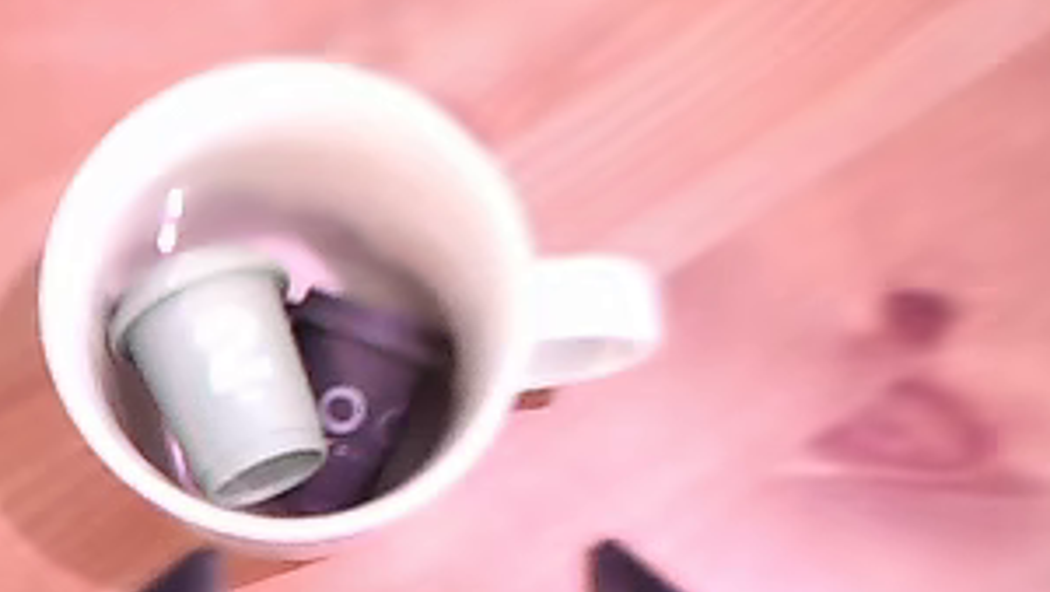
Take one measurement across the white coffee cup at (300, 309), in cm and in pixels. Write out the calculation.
True size ≈ 8.2 cm
Opposite edges: (96, 152), (484, 452)
Apparent size = √((484 − 96)² + (452 − 152)²) = 490 px
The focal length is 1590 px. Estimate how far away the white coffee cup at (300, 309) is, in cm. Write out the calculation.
Depth = focal length × true size / apparent size = 1590 × 8.2 / 490 = 26.6 cm
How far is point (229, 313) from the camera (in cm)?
28.3
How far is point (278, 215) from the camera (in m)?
0.320
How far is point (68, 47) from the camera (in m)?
0.360
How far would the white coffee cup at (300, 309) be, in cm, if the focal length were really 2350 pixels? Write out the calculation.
Depth = focal length × true size / apparent size = 2350 × 8.2 / 490 = 39.3 cm
